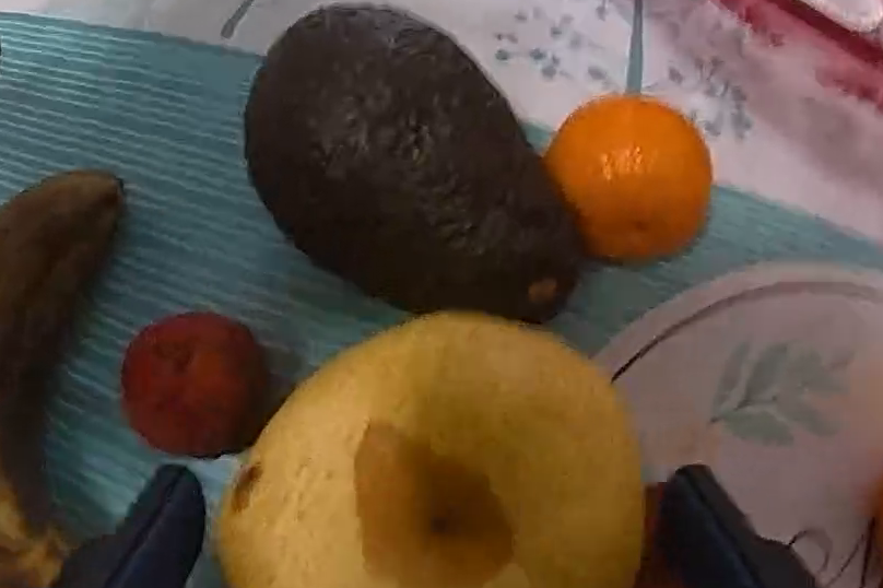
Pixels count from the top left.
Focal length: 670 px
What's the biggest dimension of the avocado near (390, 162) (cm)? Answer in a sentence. It measures roughly 8.1cm.
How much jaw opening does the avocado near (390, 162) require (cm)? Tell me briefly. Roughly 5.2cm.
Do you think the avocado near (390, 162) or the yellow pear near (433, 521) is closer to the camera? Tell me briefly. The yellow pear, I think.
